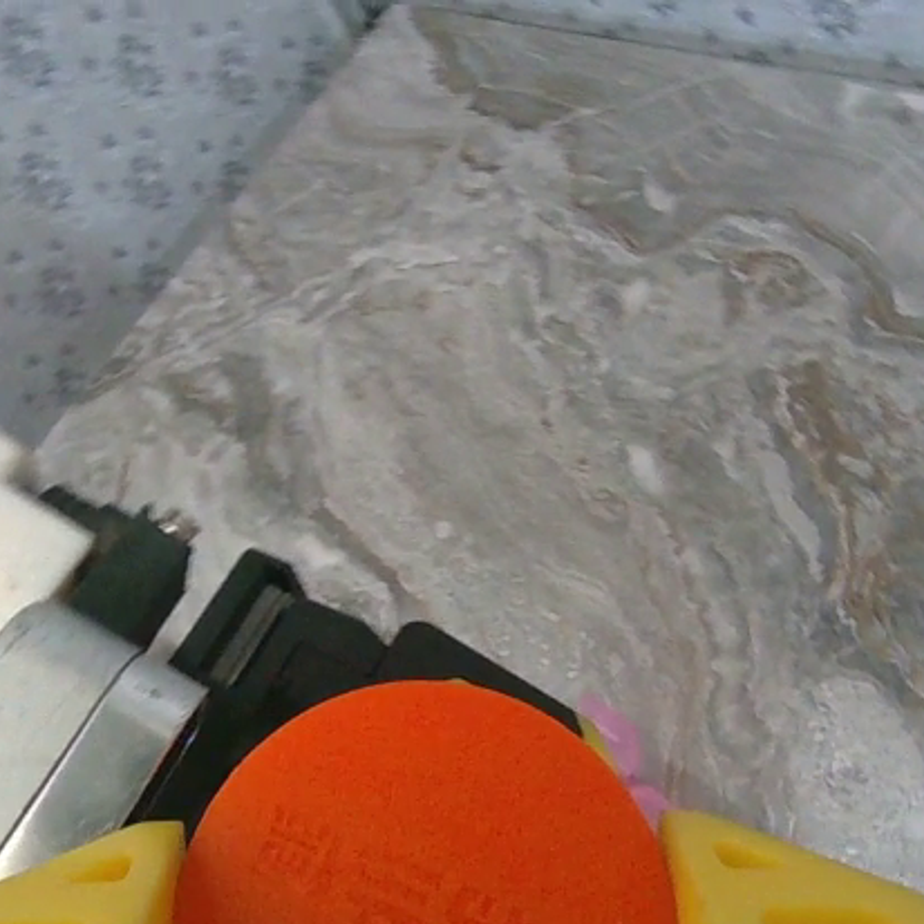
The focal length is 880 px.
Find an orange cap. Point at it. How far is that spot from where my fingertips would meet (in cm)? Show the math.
Where the fingertips would meet: pixel (420, 868), depth ≈ 9.3 cm
Orange cap: pixel (423, 884), depth ≈ 7.6 cm
Ahead = object depth - fingertip depth = 7.6 - 9.3 = -1.7 cm
Right of the fingertips ≈ 0.0 cm
Down from the fingertips ≈ -0.5 cm
Distance = sqrt(ahead^2 + right^2 + down^2) = sqrt((-1.7)^2 + 0.0^2 + (-0.5)^2) = 1.8 cm
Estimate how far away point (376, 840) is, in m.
0.08
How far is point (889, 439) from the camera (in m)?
0.40
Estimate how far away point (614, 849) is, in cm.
8.0
